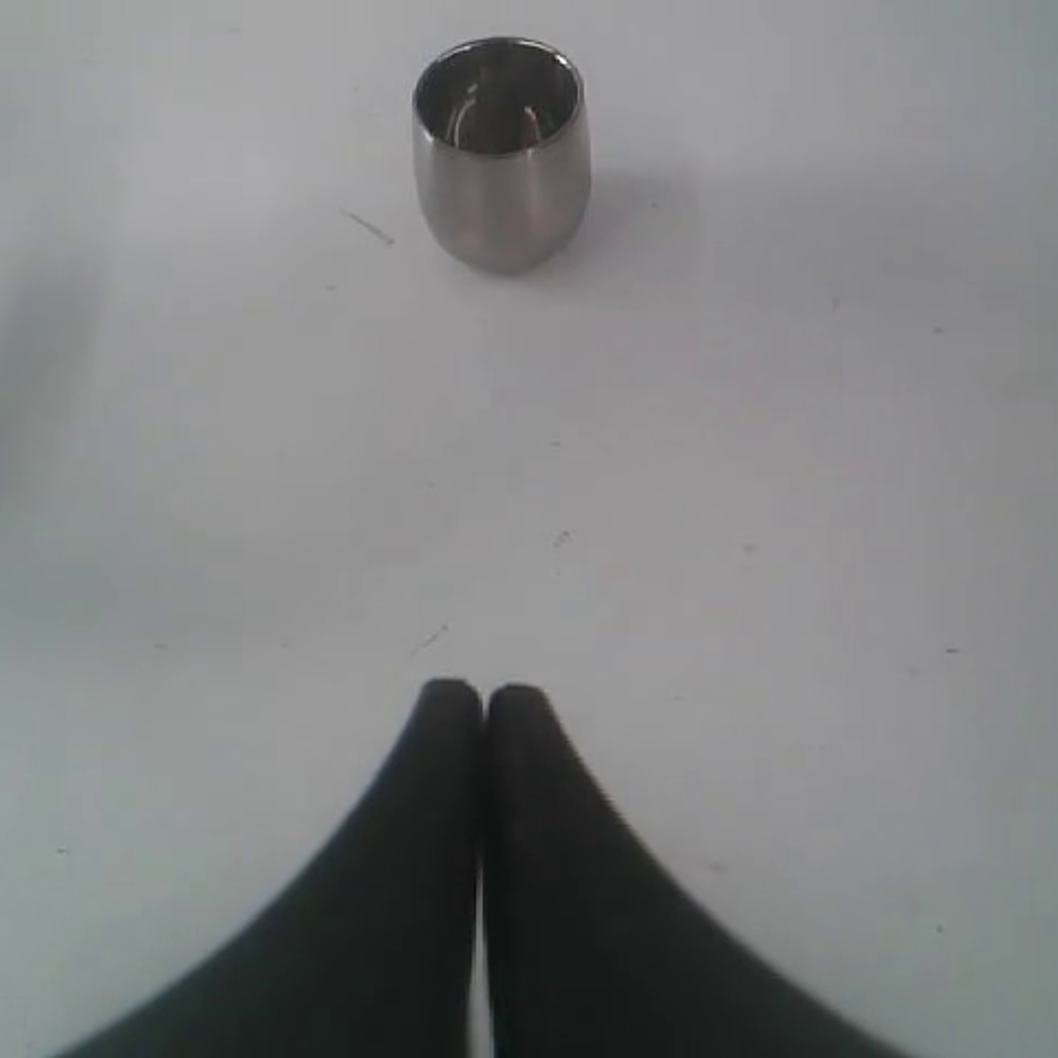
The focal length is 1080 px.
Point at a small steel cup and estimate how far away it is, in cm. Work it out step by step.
Pixel: (501, 109)
Opposite edges: (415, 158), (589, 152)
Span in pixels = sqrt((589 - 415)**2 + (158 - 152)**2) = 174 px
True span ~ 7.0 cm
Distance = focal length * true span / span in pixels = 1080 * 7.0 / 174 = 43.4 cm
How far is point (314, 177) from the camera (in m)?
0.518
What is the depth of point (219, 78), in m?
0.559
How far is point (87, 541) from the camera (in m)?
0.432
